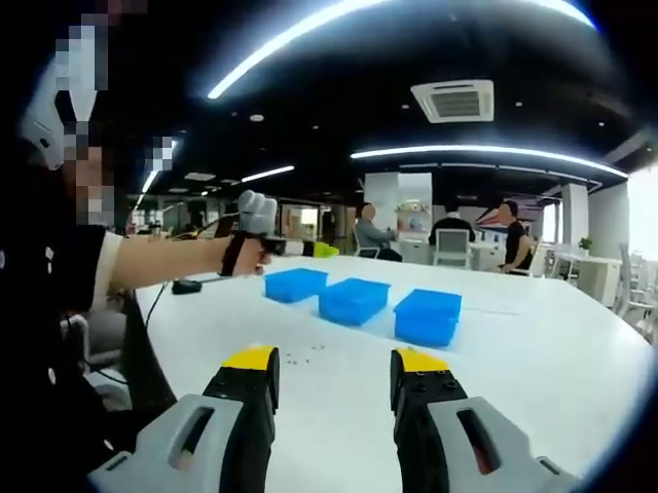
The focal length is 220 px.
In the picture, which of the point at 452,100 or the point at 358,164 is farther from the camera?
the point at 358,164

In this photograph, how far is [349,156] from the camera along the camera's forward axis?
4.27m

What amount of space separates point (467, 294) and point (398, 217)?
3687 millimetres

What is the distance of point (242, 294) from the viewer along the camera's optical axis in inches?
22.54

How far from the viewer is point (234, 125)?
112.52 inches

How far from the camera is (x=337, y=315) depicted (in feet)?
1.44

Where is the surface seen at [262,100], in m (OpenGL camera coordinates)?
(-0.936, 1.966, -2.261)

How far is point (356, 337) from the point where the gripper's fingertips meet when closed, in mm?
268

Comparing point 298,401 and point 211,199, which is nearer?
point 298,401

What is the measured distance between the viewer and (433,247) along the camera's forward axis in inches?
105.08

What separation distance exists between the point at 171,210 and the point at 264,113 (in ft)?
11.75

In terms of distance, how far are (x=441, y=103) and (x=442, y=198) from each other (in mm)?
3102

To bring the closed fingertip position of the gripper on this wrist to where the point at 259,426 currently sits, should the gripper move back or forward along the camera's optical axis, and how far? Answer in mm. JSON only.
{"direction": "back", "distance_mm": 76}

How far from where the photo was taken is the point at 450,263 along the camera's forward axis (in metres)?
2.46

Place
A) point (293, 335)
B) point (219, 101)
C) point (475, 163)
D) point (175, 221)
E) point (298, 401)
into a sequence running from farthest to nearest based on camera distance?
1. point (175, 221)
2. point (475, 163)
3. point (219, 101)
4. point (293, 335)
5. point (298, 401)

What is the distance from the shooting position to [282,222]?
4.59 meters

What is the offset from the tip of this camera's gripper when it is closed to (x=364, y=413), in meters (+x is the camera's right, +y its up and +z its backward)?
(0.023, -0.126, -0.060)

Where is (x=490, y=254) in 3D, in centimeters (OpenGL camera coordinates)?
(215.0, -7.0, -241.2)

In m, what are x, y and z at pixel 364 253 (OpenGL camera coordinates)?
(0.434, -0.058, -3.049)

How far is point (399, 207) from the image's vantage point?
4110 millimetres

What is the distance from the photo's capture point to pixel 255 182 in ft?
15.05

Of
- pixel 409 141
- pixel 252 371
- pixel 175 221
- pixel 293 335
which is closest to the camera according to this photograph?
pixel 252 371

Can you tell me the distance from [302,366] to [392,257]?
2.85 m

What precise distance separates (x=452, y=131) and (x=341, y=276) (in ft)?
10.36

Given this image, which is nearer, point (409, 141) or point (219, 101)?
point (219, 101)

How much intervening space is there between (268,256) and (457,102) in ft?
8.44

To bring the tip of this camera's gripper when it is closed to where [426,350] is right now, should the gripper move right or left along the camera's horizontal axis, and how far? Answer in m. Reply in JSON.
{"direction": "right", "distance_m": 0.144}
